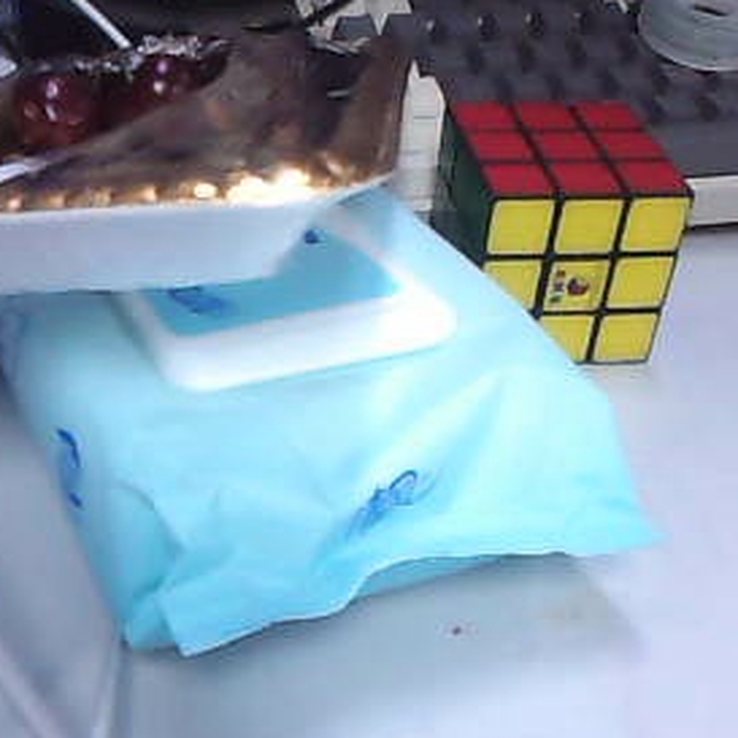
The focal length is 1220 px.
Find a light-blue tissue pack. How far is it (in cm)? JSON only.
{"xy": [241, 509], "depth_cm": 24.5}
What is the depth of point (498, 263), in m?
0.33
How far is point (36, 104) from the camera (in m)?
0.34
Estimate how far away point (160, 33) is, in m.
0.49
